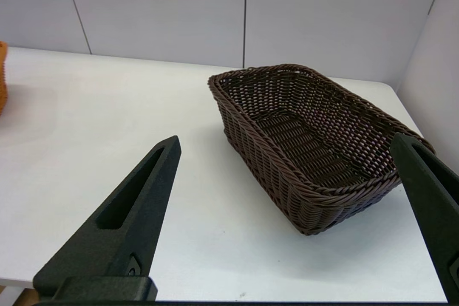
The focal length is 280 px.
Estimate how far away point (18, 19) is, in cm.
65.1
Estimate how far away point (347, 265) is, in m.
0.30
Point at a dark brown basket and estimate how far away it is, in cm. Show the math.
Position in the image: (309, 133)
Opposite edges: (253, 174), (350, 91)
Apparent size = √((350 - 253)² + (174 - 91)²) = 128 px
True size ≈ 19.3 cm
Distance = focal length × true size / apparent size = 280 × 19.3 / 128 = 42.2 cm
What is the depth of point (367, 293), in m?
0.27
